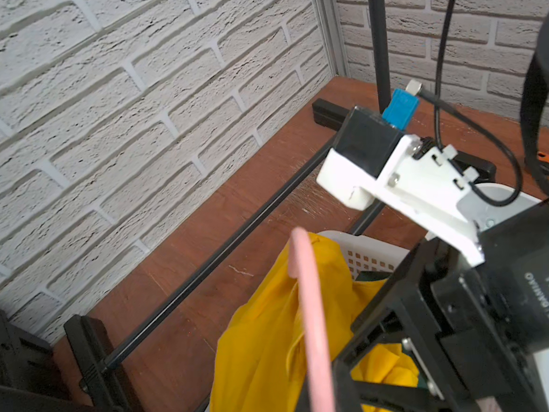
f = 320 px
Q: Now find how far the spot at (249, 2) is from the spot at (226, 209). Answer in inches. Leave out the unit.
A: 14.7
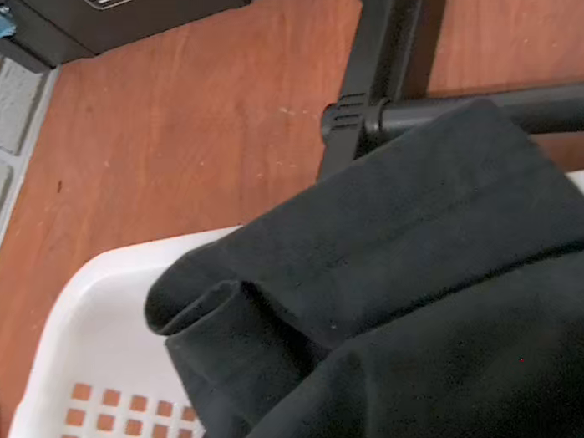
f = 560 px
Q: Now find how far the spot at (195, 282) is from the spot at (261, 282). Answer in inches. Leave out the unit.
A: 1.2
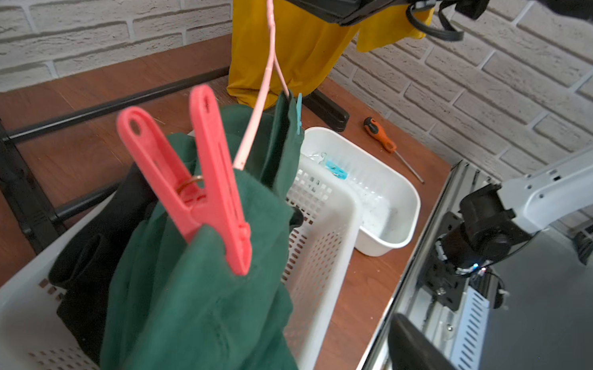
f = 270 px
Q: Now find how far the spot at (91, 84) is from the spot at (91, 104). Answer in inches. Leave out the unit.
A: 2.2
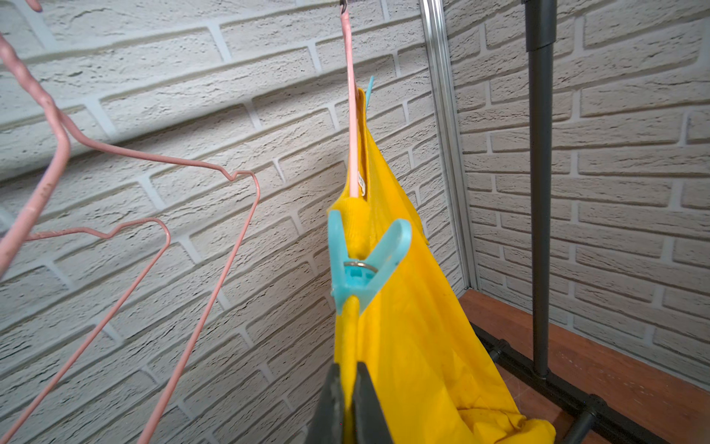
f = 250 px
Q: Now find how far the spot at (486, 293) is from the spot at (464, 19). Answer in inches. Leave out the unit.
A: 26.2
